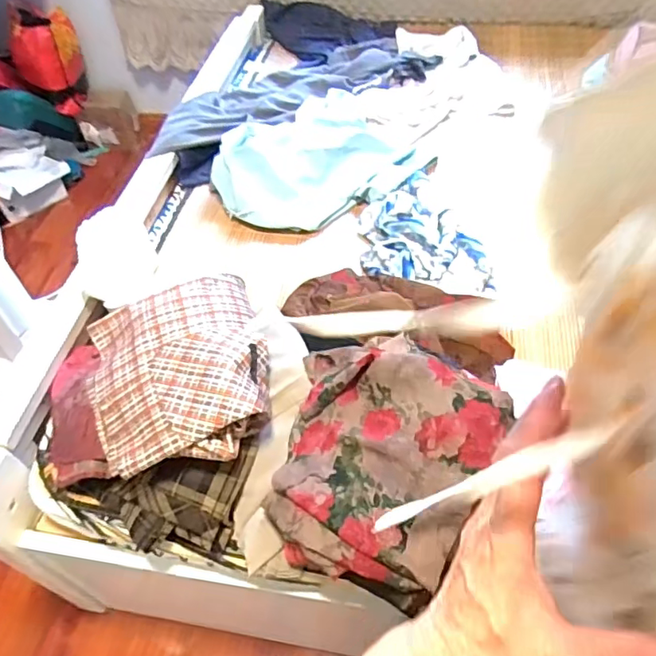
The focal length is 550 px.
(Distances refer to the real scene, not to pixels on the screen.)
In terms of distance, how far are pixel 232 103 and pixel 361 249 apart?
0.535 m

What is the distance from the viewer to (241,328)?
741mm

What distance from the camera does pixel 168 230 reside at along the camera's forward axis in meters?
1.057

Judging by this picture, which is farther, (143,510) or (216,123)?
(216,123)

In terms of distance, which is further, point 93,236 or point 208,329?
point 93,236

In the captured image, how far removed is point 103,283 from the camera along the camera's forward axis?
909mm

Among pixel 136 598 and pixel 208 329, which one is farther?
pixel 136 598

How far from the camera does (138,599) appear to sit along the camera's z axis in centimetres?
98.9

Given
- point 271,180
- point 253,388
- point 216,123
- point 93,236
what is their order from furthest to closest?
1. point 216,123
2. point 271,180
3. point 93,236
4. point 253,388

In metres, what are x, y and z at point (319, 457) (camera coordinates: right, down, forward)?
(-0.010, 0.151, 0.648)

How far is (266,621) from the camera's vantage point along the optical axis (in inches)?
39.79

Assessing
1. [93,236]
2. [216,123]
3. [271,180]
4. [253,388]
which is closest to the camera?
[253,388]

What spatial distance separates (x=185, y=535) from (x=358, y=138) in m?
0.818

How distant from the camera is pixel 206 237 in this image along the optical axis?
3.372ft

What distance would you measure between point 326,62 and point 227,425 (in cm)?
109.3

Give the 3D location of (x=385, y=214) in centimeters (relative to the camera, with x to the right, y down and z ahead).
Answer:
(11.0, -21.5, 105.2)

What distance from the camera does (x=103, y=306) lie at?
0.884m

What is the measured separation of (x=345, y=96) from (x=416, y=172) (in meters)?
0.287

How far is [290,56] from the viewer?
59.37 inches

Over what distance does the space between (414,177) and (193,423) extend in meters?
0.690

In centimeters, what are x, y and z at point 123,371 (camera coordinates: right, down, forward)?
(-26.1, 5.5, 70.8)

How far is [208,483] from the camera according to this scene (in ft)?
2.235

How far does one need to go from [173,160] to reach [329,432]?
2.330 ft
